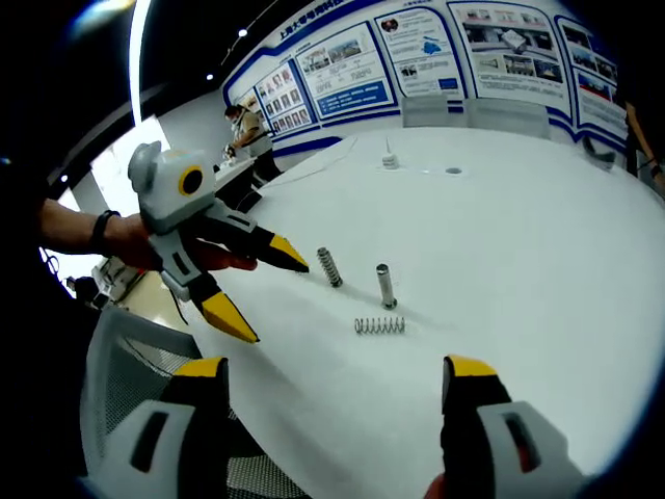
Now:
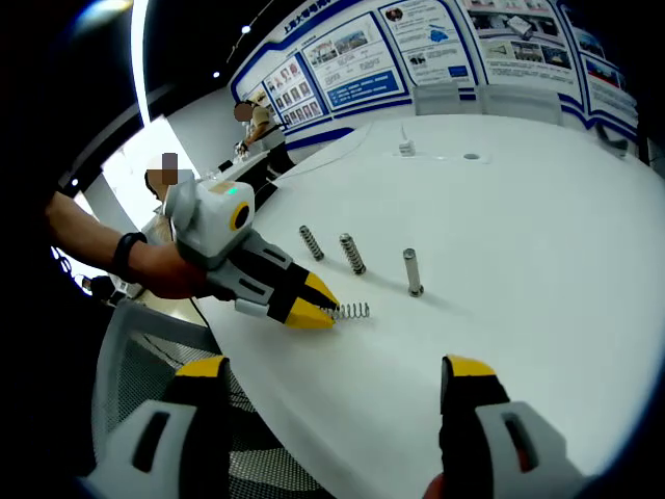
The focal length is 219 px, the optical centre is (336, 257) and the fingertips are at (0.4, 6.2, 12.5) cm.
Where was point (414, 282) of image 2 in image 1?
[387, 296]
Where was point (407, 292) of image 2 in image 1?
[381, 305]
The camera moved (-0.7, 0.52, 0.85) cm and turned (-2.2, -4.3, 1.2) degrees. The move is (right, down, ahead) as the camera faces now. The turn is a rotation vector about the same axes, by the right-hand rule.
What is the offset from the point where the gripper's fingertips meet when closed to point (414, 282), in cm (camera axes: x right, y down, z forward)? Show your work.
Match in image 1: (387, 296)
Lens distortion: small
Without the rotation = (387, 296) rotated by (2.2, 4.3, -1.2) degrees = (405, 287)
Shift in x = 405 − 414 = -9 px, too small to triangulate
Depth by eye ≈ 20.8 cm
Right of the camera ≈ 7.7 cm
Down from the camera ≈ 2.5 cm
Offset = (right, down, depth) − fingertips = (7.7, 2.5, 20.8) − (0.4, 6.2, 12.5) = (7.3, -3.7, 8.3) cm
Between the fingers? no
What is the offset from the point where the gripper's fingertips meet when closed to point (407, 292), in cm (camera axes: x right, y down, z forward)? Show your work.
Match in image 1: (381, 305)
Lens distortion: small
Without the rotation = (381, 305) rotated by (2.2, 4.3, -1.2) degrees = (399, 296)
Shift in x = 399 − 407 = -8 px, too small to triangulate
Depth by eye ≈ 22.7 cm
Right of the camera ≈ 7.7 cm
Down from the camera ≈ 3.8 cm
Offset = (right, down, depth) − fingertips = (7.7, 3.8, 22.7) − (0.4, 6.2, 12.5) = (7.3, -2.4, 10.2) cm
Between the fingers? no
